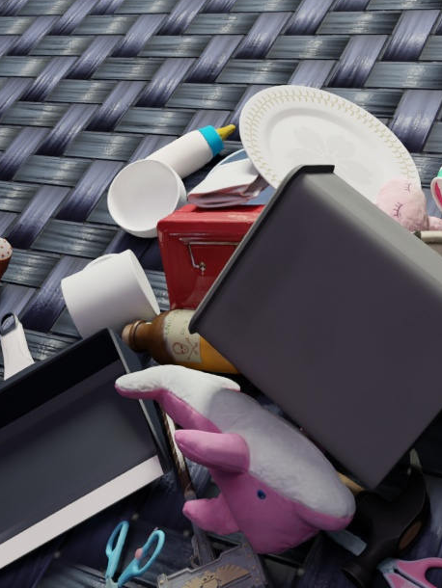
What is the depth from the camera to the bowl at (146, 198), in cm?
118.8
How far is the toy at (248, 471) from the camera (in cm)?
82.0
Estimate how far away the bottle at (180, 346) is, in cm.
99.9
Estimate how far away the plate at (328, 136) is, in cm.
108.2
